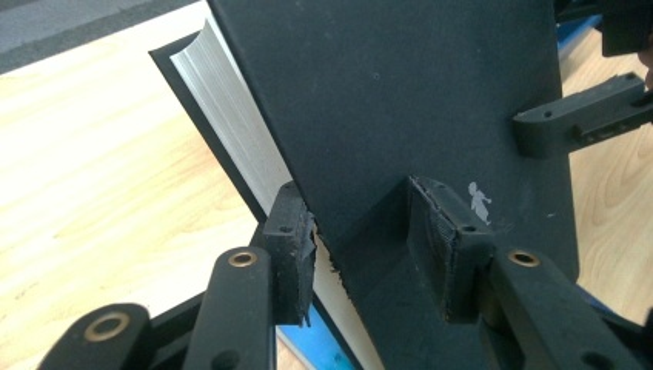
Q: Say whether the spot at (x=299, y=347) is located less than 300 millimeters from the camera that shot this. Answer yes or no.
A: yes
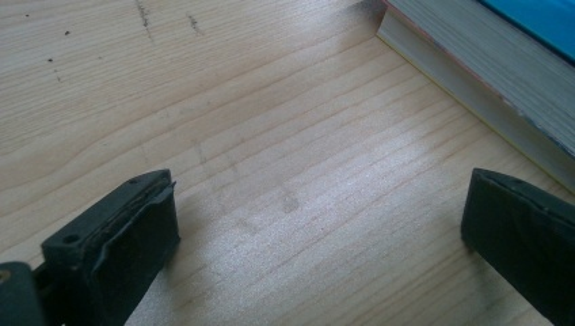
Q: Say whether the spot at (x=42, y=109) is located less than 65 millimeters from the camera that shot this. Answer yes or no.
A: no
